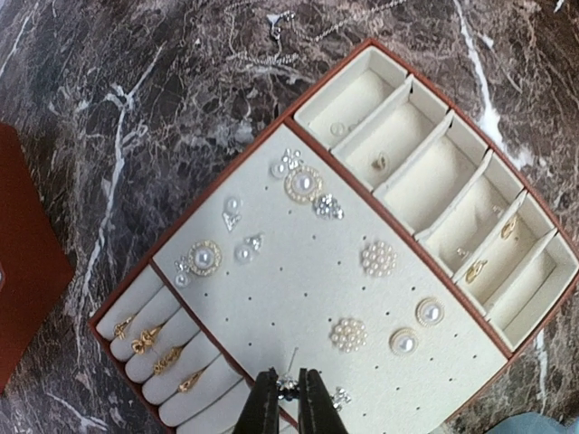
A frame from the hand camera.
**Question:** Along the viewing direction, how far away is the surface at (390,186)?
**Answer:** about 12.6cm

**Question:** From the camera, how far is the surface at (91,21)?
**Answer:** about 20.0cm

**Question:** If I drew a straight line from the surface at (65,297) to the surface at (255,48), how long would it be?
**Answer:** about 20.6cm

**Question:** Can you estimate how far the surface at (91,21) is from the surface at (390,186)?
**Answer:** about 27.8cm

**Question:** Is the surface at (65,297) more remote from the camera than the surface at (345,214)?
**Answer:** yes

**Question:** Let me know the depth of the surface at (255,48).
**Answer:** about 16.3cm

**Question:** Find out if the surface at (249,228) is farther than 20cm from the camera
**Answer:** no

